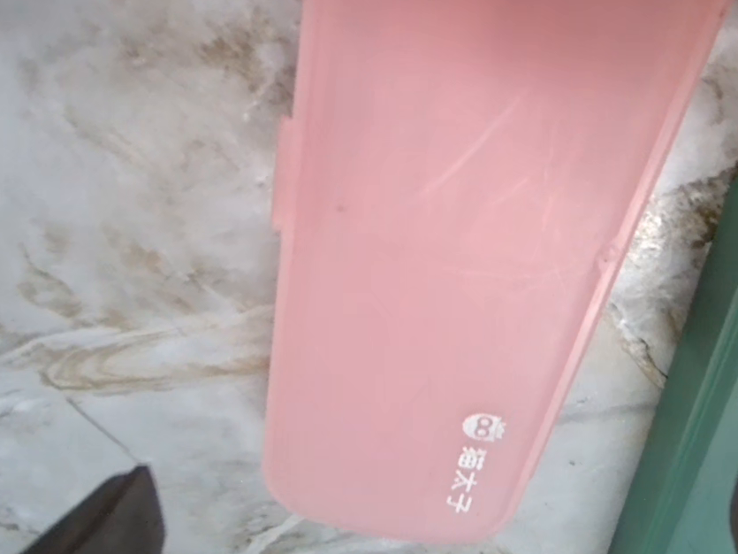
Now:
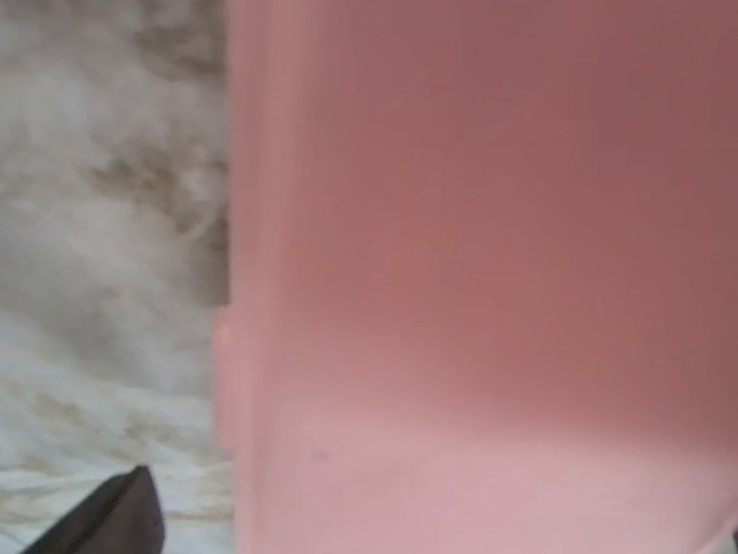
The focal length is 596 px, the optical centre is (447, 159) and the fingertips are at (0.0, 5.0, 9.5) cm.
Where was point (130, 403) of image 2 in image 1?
[196, 247]
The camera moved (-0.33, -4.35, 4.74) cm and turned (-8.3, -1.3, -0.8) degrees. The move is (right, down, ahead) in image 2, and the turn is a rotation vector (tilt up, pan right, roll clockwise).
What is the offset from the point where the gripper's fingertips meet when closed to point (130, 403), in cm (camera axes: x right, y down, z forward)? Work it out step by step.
In image 1: (196, 247)
Lens distortion: small
With the camera's turn undone = (196, 247) rotated by (8.3, 1.3, 0.8) degrees = (214, 156)
Shift in y = 156 - 403 = -247 px
Pixels from centre = 156 - 159 = -3 px
Depth = (focal length * move down - pixels from centre * move ahead) / shift = (596 * (-4.35) - (-3) * 4.74) / (-247) = (-2592.6 - (-14.22)) / (-247) = -2578.38 / (-247) = 10.4 cm
Right of the camera ~ -5.5 cm
Down from the camera ~ 4.0 cm
From the fingertips = (right, down, depth) - fingertips = (-5.5, 4.0, 10.4) - (0.0, 5.0, 9.5) = (-5.5, -1.0, 0.9) cm
If I closed now, would that point be between the fingertips? no
